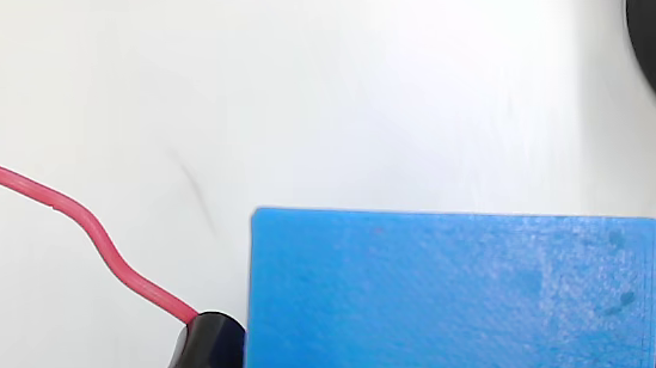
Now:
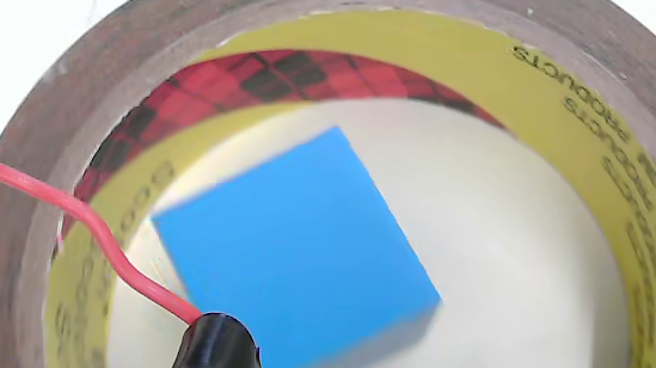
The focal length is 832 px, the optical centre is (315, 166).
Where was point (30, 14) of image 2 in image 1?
out of view
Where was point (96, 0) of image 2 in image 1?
out of view
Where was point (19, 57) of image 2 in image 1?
out of view
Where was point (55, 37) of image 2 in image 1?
out of view
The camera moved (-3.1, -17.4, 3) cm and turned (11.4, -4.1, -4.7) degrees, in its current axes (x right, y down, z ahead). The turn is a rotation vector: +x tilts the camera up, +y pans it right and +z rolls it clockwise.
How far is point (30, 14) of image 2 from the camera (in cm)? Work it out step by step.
Match in image 1: out of view, so can't triangulate
Depth ≈ 25.4 cm
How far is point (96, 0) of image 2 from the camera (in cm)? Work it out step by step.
Match in image 1: out of view, so can't triangulate
Depth ≈ 25.5 cm
